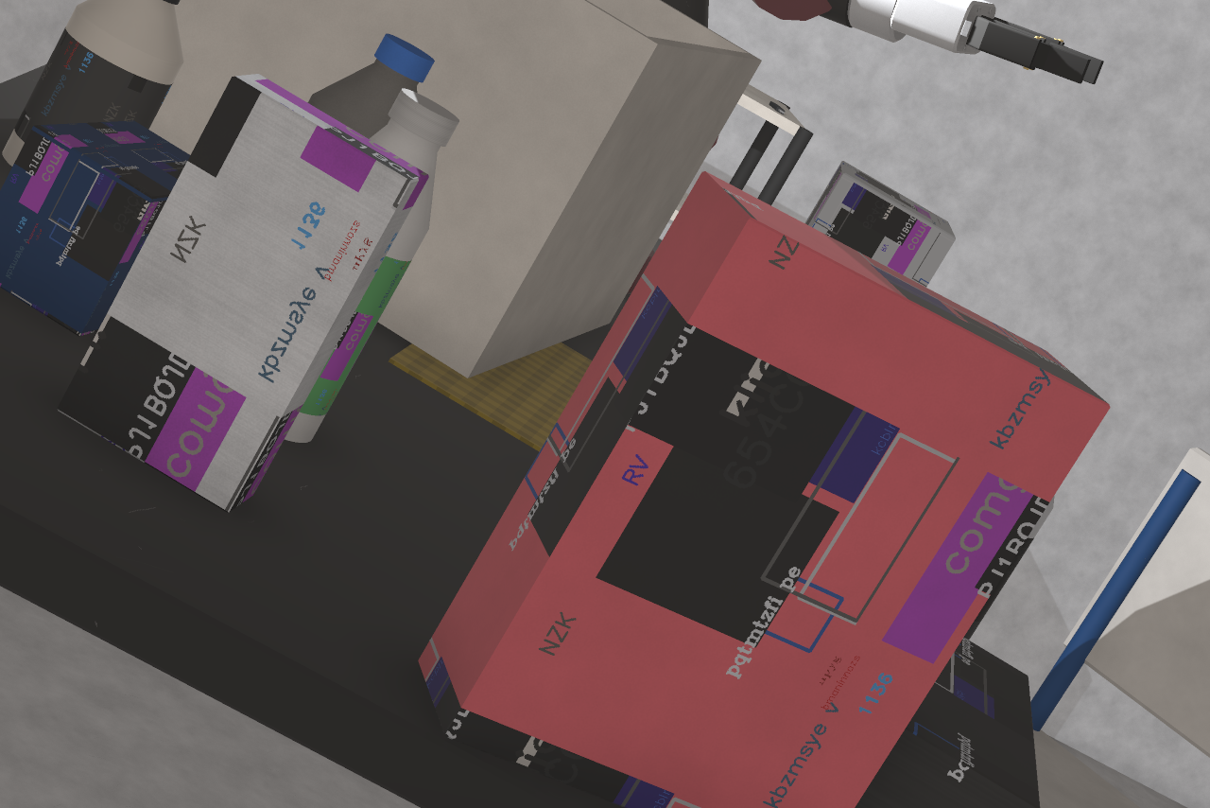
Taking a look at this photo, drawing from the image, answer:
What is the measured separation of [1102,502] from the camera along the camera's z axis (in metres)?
4.665

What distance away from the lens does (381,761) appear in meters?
0.871

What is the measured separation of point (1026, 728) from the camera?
1.034m

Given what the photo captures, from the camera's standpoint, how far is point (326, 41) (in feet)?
4.461

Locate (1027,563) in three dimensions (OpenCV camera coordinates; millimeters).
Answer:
(837, 316, 4690)

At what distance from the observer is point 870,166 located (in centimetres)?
444.3

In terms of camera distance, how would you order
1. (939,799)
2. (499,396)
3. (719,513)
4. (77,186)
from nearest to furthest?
(719,513) < (939,799) < (77,186) < (499,396)

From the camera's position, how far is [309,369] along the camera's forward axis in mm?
954

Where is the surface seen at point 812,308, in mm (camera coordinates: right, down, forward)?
(74, -34, 845)

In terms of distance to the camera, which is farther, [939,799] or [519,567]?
[939,799]

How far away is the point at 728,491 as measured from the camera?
2.836 feet

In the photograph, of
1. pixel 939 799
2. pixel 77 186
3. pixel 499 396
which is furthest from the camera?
pixel 499 396

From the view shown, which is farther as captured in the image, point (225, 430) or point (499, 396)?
point (499, 396)

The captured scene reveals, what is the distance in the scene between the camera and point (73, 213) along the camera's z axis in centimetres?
106.1

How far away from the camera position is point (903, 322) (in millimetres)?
856

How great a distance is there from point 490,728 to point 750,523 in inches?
4.83

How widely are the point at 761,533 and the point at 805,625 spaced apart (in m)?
0.045

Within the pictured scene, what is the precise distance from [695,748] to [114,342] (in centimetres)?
28.7

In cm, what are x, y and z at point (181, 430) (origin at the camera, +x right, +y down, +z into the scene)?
(-17.2, 1.1, 96.2)

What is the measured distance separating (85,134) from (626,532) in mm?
379

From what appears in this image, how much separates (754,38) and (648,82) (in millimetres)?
3056

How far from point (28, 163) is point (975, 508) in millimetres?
457
